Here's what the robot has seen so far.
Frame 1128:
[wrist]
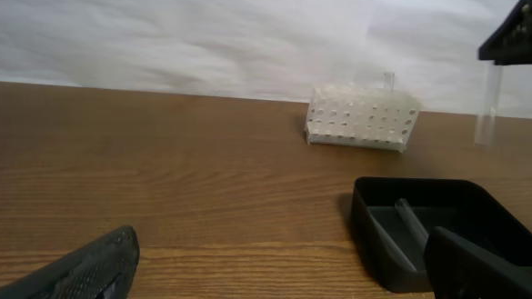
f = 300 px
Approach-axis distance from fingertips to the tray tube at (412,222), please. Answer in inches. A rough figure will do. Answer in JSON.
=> {"estimate_in": 8}
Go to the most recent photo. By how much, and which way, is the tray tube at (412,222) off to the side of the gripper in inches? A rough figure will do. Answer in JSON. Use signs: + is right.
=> {"right_in": 6}
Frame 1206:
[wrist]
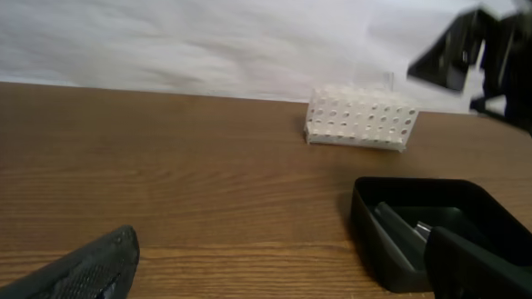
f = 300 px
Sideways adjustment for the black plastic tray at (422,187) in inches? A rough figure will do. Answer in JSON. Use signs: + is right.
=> {"right_in": 7}
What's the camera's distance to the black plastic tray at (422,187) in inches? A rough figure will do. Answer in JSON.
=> {"estimate_in": 15}
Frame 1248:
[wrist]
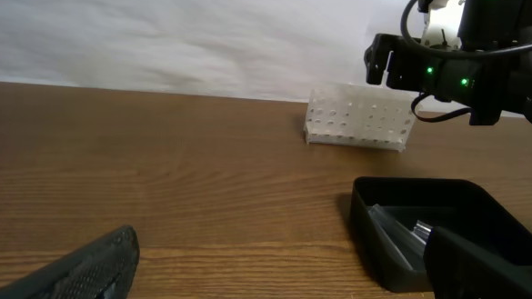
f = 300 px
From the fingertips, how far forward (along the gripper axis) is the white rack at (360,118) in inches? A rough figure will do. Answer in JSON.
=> {"estimate_in": 15}
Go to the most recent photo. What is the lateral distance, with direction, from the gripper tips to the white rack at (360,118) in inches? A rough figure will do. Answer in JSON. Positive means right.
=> {"right_in": 4}
